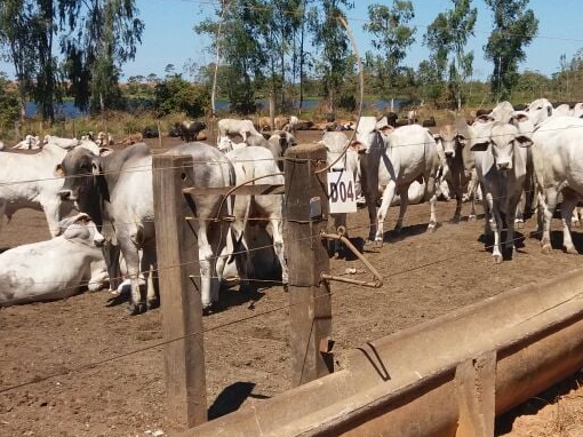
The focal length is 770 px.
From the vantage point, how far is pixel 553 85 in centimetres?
4267

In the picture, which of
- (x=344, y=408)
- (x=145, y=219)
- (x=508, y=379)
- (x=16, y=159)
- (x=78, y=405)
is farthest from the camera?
(x=16, y=159)

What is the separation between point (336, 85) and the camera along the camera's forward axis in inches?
1666

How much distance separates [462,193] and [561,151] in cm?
459

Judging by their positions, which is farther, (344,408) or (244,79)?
(244,79)

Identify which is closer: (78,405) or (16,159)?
(78,405)

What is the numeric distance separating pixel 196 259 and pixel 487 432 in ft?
6.73

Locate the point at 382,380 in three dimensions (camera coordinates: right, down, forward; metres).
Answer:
(0.55, 0.97, 4.60)

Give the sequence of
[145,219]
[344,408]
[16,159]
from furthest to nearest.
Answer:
1. [16,159]
2. [145,219]
3. [344,408]

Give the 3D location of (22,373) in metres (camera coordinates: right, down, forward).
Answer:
(-2.26, 1.31, 6.78)

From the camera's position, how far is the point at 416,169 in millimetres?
13319

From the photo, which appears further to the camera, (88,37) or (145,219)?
(88,37)

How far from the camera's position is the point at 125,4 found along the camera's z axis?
44930 millimetres

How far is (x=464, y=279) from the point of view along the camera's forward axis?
372 inches

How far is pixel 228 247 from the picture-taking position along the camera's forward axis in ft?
32.7

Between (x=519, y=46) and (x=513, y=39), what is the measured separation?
1.11 metres

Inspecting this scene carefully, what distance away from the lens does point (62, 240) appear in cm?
967

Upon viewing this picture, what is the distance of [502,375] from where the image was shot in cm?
457

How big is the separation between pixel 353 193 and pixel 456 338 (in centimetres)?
140

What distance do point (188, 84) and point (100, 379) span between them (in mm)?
40024

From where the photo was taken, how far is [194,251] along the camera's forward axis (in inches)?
186

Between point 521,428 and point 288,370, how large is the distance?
214 centimetres

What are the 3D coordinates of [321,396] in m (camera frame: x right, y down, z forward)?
(0.17, 0.99, 4.30)
